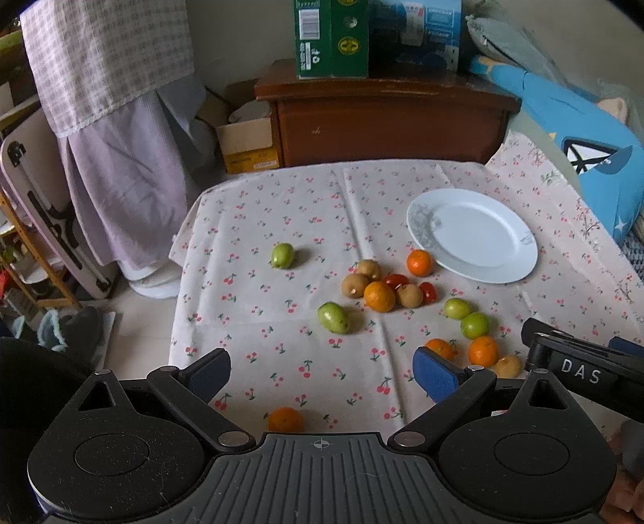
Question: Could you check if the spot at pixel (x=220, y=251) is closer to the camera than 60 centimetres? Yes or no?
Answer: yes

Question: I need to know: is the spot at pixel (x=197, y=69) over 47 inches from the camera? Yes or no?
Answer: no

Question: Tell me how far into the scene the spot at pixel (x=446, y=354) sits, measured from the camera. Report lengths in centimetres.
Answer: 25.6 centimetres

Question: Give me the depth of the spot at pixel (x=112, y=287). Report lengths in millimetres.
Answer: 796 millimetres

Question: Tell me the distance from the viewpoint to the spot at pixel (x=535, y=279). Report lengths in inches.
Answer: 13.2 inches

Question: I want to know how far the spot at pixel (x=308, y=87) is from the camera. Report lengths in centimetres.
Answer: 40.7 centimetres

